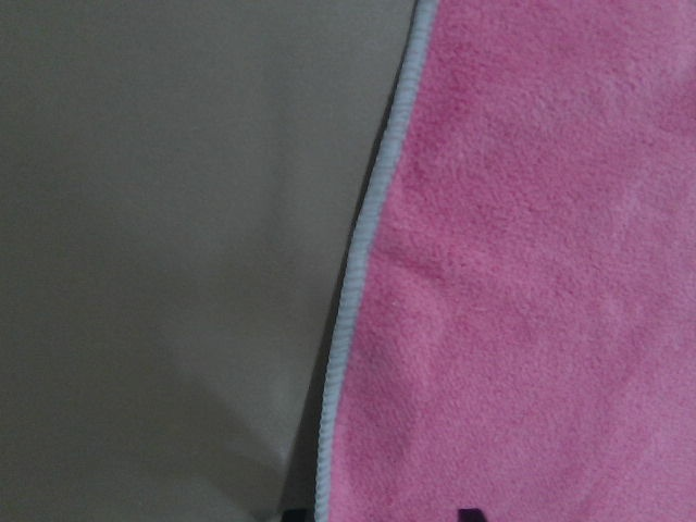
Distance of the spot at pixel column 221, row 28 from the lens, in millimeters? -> Around 138 mm
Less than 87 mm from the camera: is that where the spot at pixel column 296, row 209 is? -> No
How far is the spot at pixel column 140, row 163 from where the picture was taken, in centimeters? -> Around 13.6 cm
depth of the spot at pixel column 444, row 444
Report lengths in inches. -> Around 7.0 in
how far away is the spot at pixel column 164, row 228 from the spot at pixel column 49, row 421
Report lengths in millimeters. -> Around 61 mm
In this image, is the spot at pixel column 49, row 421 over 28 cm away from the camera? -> No
